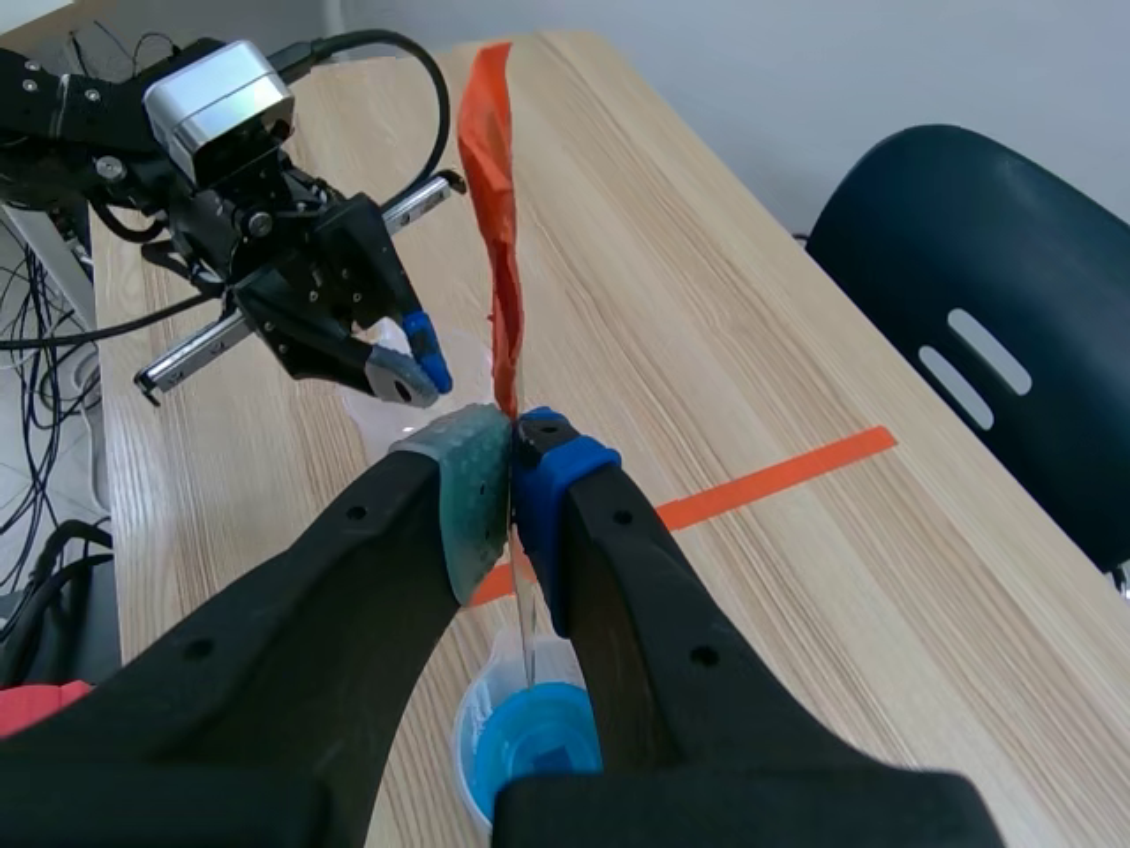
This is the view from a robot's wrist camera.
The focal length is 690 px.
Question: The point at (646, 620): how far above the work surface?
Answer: 0.353 m

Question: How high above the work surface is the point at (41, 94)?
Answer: 0.254 m

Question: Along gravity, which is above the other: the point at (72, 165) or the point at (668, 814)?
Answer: the point at (668, 814)

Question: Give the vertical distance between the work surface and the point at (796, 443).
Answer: 0.000 m

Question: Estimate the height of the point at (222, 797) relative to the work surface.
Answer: 0.370 m

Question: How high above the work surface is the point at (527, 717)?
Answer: 0.030 m

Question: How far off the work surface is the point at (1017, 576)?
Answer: 0.000 m

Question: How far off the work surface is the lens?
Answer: 0.421 m

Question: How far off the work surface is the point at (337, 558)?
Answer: 0.348 m

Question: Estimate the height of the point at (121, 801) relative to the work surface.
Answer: 0.370 m

